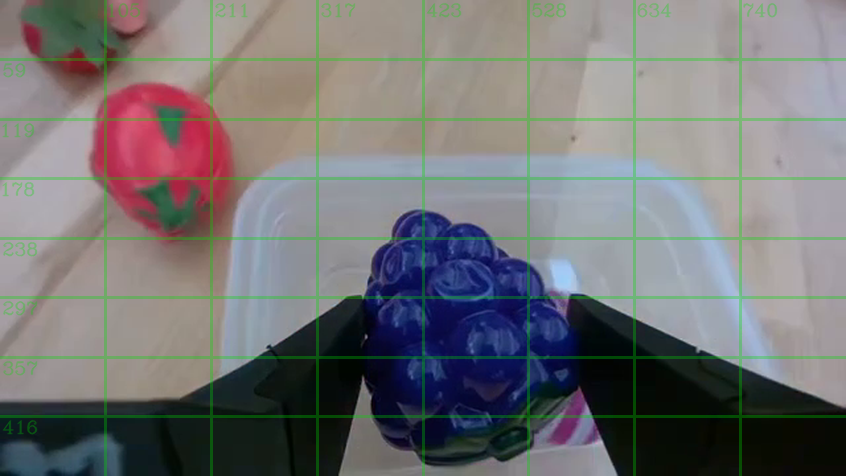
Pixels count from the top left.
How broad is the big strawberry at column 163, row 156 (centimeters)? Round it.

approx. 5 cm

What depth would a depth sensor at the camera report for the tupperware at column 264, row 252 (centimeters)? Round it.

approx. 13 cm

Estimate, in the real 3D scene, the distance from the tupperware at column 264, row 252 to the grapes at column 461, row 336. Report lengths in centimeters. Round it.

approx. 8 cm

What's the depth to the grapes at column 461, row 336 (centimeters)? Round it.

approx. 7 cm

